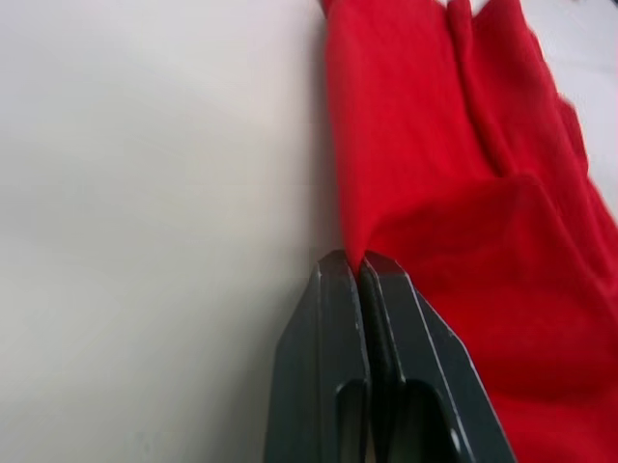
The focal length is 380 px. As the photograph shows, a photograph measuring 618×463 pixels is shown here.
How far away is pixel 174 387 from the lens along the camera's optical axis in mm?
74

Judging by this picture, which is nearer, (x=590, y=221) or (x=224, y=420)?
(x=224, y=420)

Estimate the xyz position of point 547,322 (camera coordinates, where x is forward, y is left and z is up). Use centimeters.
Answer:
(10.4, -6.6, -2.6)

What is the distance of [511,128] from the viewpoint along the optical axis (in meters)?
0.18

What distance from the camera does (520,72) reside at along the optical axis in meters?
0.19

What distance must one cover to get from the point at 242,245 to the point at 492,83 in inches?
6.41

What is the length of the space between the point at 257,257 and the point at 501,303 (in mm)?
68

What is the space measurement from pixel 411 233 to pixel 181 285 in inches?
2.38

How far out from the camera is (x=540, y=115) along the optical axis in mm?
180

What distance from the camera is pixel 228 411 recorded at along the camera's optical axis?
7.6 cm

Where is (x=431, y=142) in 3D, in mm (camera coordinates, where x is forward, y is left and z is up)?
(134, -43, 31)

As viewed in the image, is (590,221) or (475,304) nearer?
(475,304)

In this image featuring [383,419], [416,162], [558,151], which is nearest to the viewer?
[383,419]

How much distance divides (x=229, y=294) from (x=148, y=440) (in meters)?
0.03

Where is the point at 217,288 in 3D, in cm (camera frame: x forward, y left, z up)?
(8.6, 2.1, -1.3)

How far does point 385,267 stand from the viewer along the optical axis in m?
0.08

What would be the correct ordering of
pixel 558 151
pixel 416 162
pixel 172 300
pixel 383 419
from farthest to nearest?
pixel 558 151
pixel 416 162
pixel 172 300
pixel 383 419

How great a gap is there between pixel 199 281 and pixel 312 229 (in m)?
0.03

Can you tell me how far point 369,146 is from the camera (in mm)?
112

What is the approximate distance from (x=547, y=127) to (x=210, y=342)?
0.589 ft

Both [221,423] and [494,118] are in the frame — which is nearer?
[221,423]

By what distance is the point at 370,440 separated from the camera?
0.06 m

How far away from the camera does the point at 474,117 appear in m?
0.17
